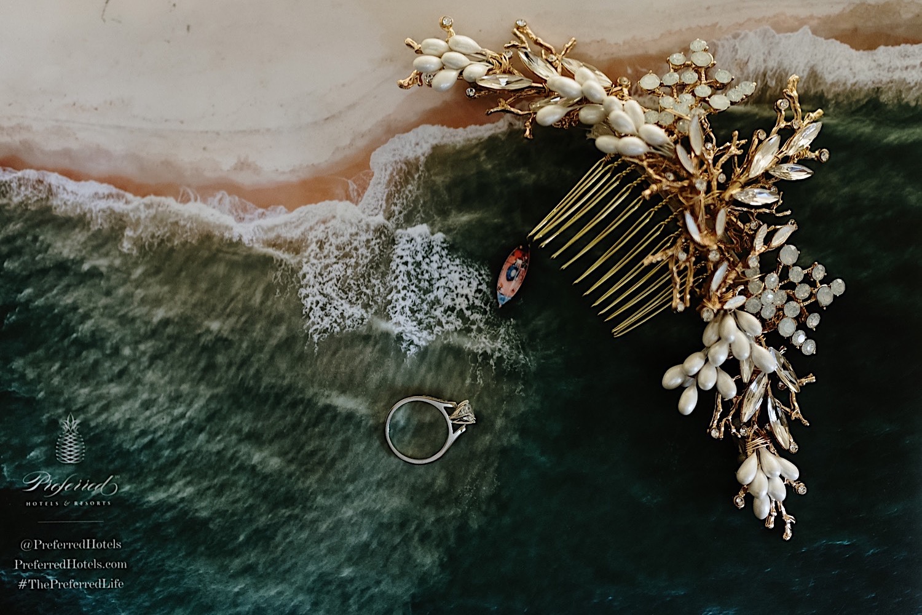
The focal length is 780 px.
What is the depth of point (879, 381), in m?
0.237
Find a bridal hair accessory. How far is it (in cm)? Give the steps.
Location: (674, 227)
Opposite edges: (523, 20), (803, 492)
Span in pixels = sqrt((803 - 523)**2 + (492 - 20)**2) = 549 px
Physical span ~ 15.7 cm
Depth = focal length * physical span / span in pixels = 780 * 15.7 / 549 = 22.3 cm
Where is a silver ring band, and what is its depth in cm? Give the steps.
Location: (451, 419)
Opposite edges: (387, 439), (473, 411)
Span in pixels = sqrt((473 - 387)**2 + (439 - 411)**2) = 90 px
Physical span ~ 2.8 cm
Depth = focal length * physical span / span in pixels = 780 * 2.8 / 90 = 24.3 cm
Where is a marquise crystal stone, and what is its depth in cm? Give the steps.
Location: (503, 81)
Opposite edges: (477, 81), (530, 82)
Span in pixels = sqrt((530 - 477)**2 + (82 - 81)**2) = 53 px
Physical span ~ 1.5 cm
Depth = focal length * physical span / span in pixels = 780 * 1.5 / 53 = 22.1 cm
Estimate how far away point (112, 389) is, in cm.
23.9
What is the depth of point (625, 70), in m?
0.231
